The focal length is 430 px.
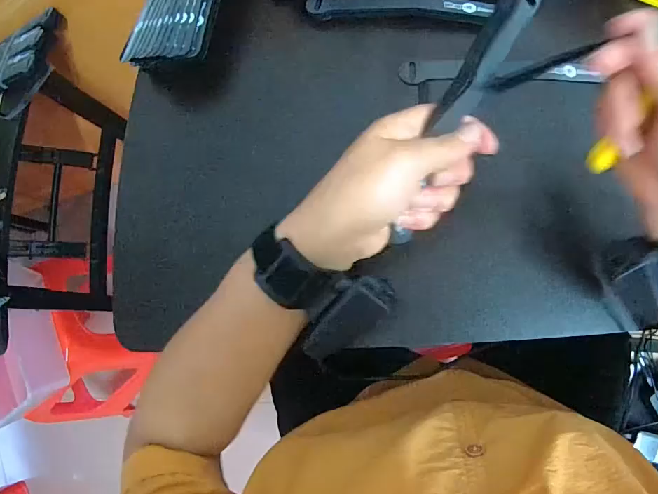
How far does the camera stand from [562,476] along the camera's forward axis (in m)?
0.205

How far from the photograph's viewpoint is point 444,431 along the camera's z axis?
0.901ft

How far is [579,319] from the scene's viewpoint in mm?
307

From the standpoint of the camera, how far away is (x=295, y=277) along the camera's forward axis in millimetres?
260

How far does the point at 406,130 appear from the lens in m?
0.266

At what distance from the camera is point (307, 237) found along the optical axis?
25.9 cm

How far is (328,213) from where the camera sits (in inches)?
10.06

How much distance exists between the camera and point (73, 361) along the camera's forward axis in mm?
768

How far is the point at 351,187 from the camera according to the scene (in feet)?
0.833
